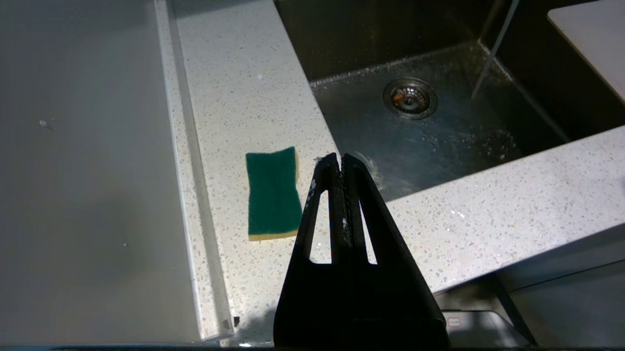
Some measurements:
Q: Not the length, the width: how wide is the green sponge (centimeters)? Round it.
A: about 5 centimeters
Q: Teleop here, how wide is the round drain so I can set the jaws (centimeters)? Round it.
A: about 12 centimeters
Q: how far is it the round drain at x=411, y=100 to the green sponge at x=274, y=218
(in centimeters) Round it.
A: about 51 centimeters
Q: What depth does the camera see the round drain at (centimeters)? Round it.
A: about 70 centimeters
